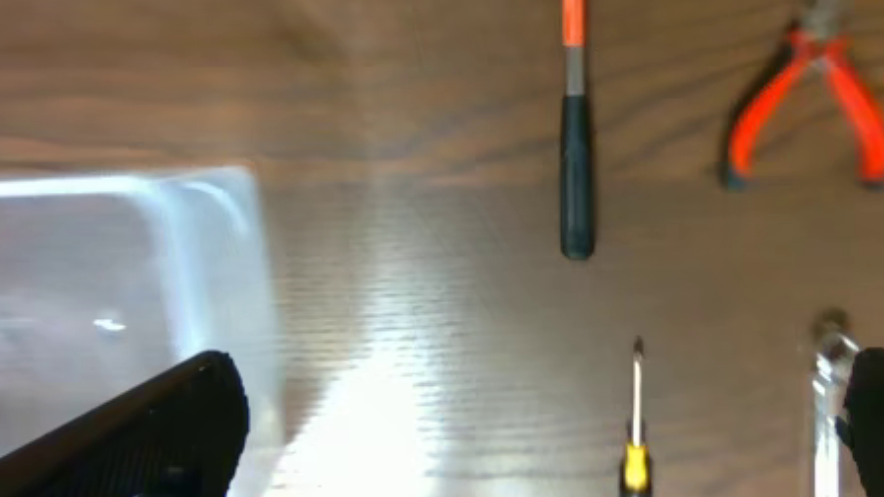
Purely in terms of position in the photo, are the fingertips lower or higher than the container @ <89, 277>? lower
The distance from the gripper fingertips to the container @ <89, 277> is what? 32.9 cm
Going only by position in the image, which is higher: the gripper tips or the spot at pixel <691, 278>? the spot at pixel <691, 278>
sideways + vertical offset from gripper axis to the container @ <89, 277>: 23.1 cm left and 11.8 cm down
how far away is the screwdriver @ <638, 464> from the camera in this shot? 33.3 cm
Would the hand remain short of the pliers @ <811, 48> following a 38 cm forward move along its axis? no
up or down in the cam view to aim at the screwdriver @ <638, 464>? down
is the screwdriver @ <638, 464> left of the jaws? no
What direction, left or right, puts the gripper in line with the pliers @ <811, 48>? right
